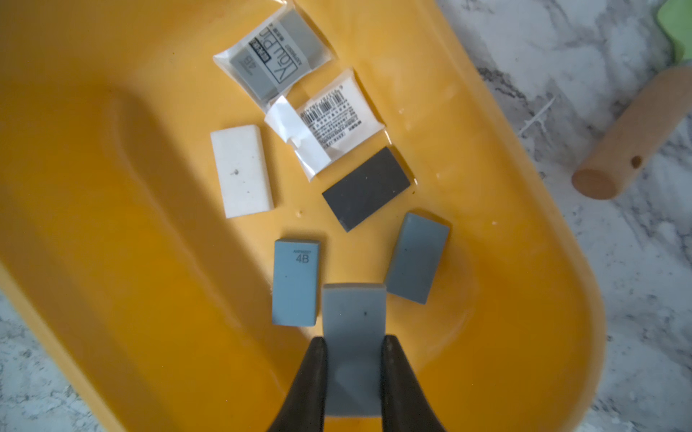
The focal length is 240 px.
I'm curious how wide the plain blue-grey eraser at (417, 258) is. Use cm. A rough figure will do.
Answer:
3 centimetres.
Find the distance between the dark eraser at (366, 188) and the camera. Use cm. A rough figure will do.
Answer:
14 centimetres.
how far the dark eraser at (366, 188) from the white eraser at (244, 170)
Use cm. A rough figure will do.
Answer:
7 centimetres.
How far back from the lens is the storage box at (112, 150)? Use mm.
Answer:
124 millimetres.
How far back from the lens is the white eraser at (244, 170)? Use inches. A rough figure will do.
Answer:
5 inches.
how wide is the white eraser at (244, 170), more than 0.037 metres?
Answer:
Nope.
